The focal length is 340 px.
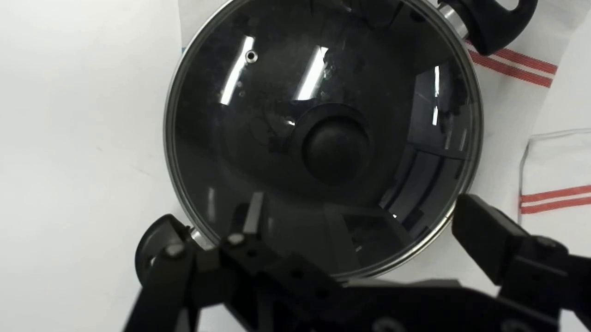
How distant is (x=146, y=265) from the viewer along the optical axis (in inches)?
11.28

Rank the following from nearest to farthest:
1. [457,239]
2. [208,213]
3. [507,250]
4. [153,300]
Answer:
1. [153,300]
2. [507,250]
3. [457,239]
4. [208,213]

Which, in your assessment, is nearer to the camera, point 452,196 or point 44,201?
point 452,196

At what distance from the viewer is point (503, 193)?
0.418 m

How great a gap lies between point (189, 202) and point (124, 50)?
7.63 inches

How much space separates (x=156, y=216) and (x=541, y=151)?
46.6cm

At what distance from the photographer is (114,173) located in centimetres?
38.9

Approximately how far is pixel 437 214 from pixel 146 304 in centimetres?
23.8

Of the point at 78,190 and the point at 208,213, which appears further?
the point at 78,190

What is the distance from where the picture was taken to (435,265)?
1.443 feet

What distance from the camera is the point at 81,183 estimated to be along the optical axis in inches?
15.31

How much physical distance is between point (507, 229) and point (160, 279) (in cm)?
12.2

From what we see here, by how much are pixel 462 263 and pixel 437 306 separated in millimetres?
405

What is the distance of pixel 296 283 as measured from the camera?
0.289 ft

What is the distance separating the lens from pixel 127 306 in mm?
424

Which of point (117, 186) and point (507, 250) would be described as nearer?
point (507, 250)

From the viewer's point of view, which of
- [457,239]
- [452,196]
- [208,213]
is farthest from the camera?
[208,213]

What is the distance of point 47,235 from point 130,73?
217mm

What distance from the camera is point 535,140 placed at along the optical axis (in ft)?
1.323

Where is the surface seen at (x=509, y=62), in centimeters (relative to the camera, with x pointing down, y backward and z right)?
(-11.7, -37.7, 23.7)

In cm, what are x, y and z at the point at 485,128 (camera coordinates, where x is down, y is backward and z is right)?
(-4.6, -39.7, 22.1)

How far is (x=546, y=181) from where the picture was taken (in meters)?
0.416

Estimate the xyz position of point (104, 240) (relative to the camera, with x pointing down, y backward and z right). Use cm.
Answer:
(8.7, -40.4, -22.8)
